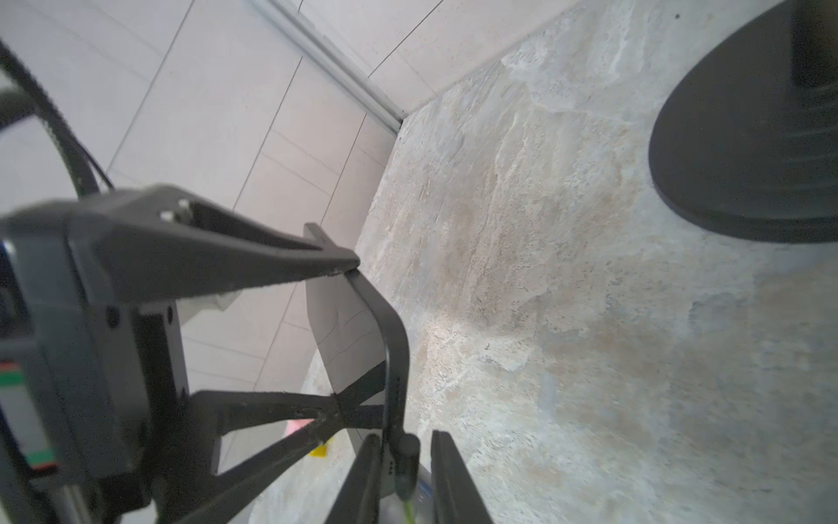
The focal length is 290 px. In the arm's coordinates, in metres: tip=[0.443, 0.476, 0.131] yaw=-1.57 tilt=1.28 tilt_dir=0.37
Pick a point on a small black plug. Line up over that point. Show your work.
Small black plug: at (406, 458)
Spot straight below the gripper: (576, 473)
Gap right in the picture ≈ 0.005 m (as if seen from straight overhead; perspective puts the point's pixel left of the landing spot)
Gap up in the picture ≈ -0.004 m
Picture right, in the arm's axes = (cos(yaw), sin(yaw)) = (cos(-1.57), sin(-1.57)) = (0.001, -1.000)
Picture up, in the arm's axes = (-sin(yaw), cos(yaw)) = (1.000, 0.001)
Move = gap right * picture right + gap up * picture up = 0.005 * (0.001, -1.000) + (-0.004) * (1.000, 0.001) = (-0.004, -0.005) m
Goal = tip + move = (0.443, 0.476) + (-0.004, -0.005) = (0.439, 0.471) m
Distance to move = sqrt((-0.004)^2 + (-0.005)^2) = 0.006 m
Already lined up (within 0.02 m)? 0.006 < 0.02, so yes
